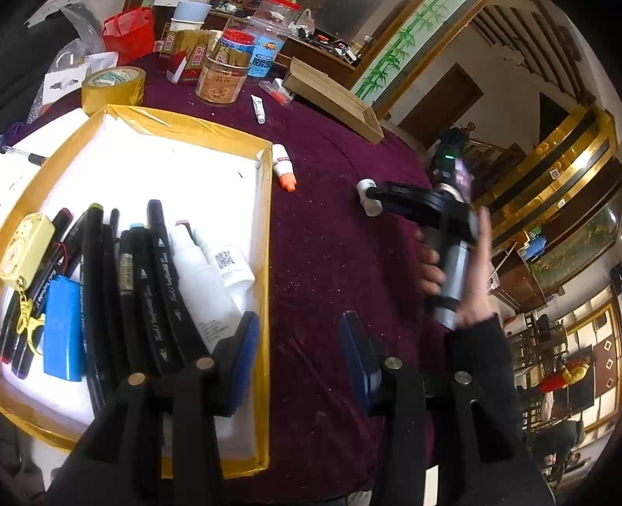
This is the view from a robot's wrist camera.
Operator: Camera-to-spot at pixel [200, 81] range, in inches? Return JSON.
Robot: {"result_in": 11.7}
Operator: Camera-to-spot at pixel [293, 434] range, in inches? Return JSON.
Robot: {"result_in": 6.3}
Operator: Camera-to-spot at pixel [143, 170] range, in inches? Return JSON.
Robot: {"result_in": 7.9}
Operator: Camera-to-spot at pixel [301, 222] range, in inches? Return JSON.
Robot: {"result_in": 11.4}
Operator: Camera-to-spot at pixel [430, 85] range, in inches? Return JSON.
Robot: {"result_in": 126.6}
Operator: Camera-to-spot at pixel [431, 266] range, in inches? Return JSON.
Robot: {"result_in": 9.8}
